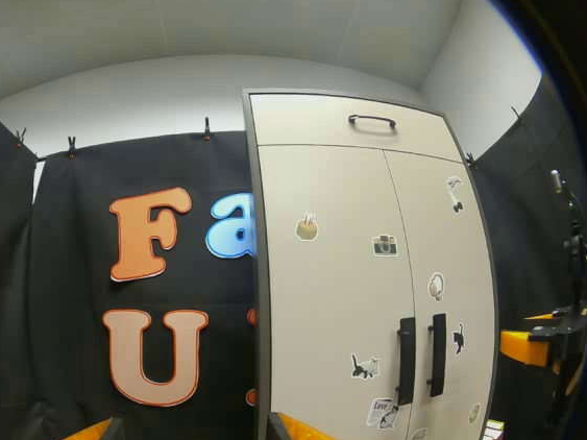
Please compare the spot at (429, 169) and the spot at (136, 83) and say which is nearer to the camera.
The spot at (429, 169)

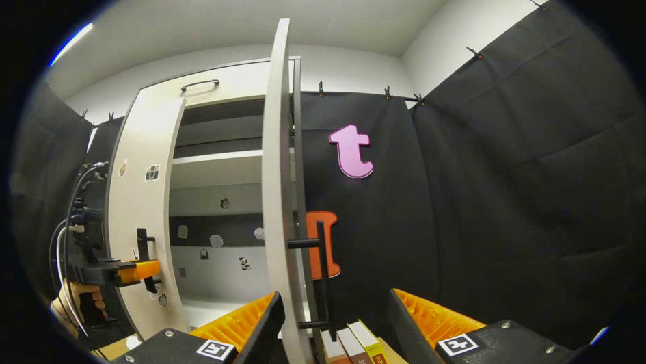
Please compare the spot at (493, 157) and the spot at (265, 44) and say which is nearer to the camera.
The spot at (493, 157)

